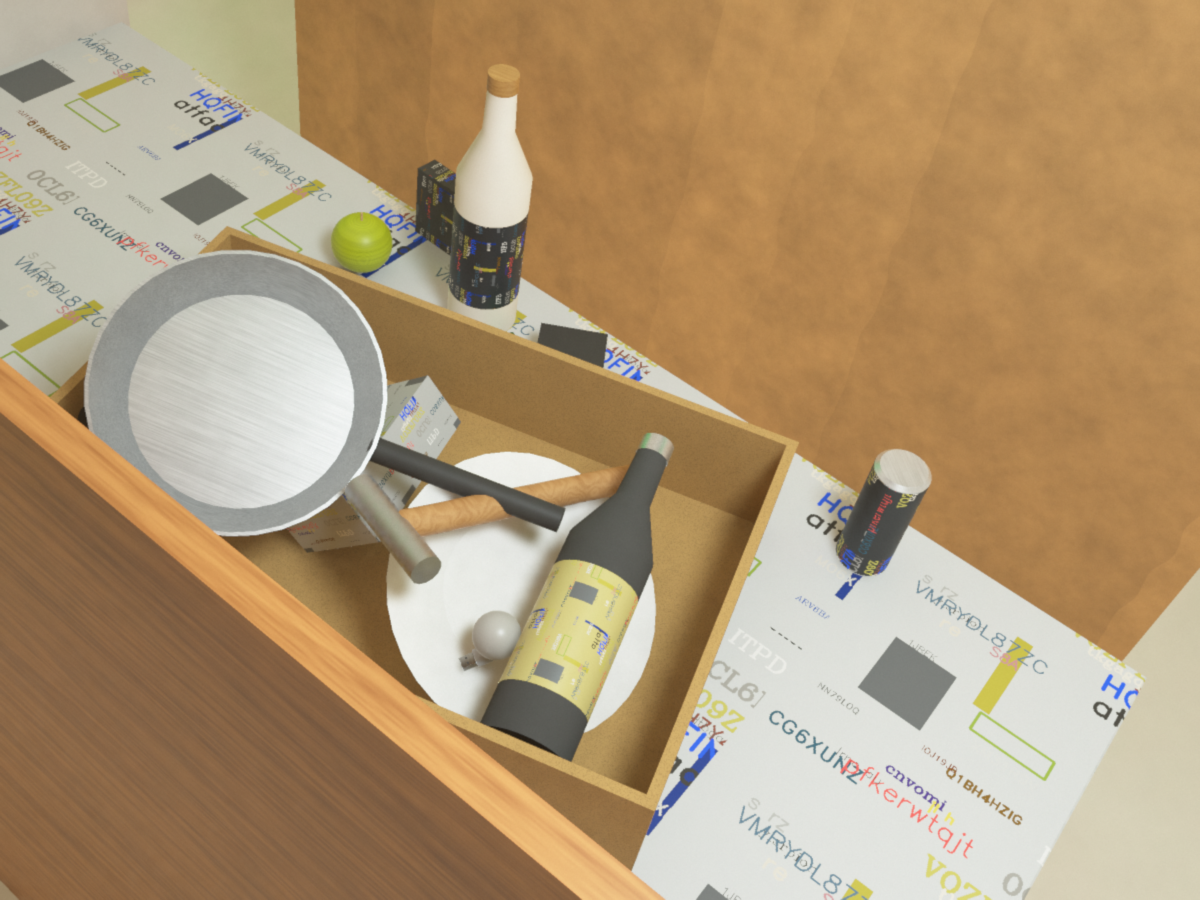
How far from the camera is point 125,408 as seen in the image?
41.21 inches

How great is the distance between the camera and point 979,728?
1.12 meters

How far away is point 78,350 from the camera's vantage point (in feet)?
4.15

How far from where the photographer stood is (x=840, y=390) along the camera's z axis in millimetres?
1660

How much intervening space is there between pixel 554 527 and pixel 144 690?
43.7 cm

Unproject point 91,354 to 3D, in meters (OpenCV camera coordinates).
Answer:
(-0.410, -0.077, 1.011)

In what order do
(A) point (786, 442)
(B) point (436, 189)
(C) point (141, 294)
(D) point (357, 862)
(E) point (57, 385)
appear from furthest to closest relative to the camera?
(B) point (436, 189) > (E) point (57, 385) > (A) point (786, 442) > (C) point (141, 294) > (D) point (357, 862)

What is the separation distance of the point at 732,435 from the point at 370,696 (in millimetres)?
718

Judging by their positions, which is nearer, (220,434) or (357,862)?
(357,862)

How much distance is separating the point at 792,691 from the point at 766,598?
10.0 centimetres

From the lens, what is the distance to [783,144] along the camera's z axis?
1503 mm

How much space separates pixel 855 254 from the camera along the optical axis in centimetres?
152.5

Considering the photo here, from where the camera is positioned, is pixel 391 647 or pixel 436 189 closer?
pixel 391 647

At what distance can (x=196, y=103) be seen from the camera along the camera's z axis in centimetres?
156.9

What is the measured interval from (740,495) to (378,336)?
393 mm

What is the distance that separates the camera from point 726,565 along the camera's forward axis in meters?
1.20

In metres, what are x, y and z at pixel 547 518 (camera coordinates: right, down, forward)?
(-0.043, 0.057, 1.037)
